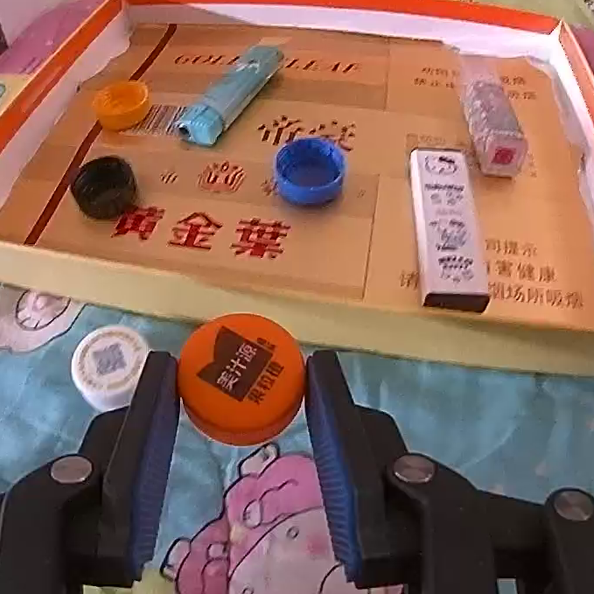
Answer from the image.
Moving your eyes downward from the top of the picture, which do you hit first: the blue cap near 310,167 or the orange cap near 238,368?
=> The blue cap
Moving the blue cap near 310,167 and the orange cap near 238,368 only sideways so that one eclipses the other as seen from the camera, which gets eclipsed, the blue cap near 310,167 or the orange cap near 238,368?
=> The blue cap
